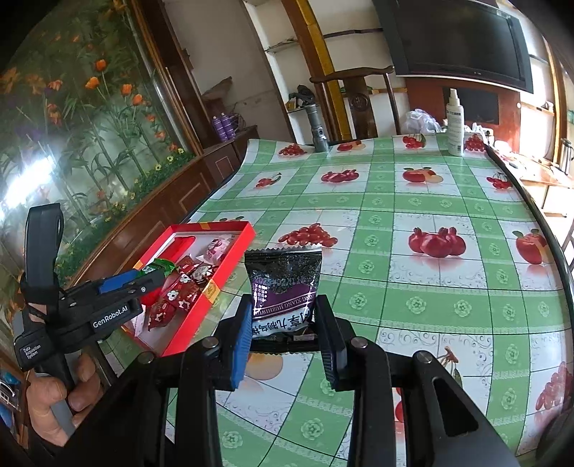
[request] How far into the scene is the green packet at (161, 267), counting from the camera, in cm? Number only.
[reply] 22.0
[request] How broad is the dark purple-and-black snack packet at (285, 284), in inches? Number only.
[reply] 1.4
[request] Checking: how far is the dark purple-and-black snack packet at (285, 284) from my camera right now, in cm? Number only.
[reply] 11.7
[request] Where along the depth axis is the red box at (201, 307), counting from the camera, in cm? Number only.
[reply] 27.8
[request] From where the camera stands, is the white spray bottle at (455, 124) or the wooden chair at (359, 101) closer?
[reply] white spray bottle
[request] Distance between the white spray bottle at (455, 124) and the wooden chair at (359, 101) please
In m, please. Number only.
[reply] 0.736
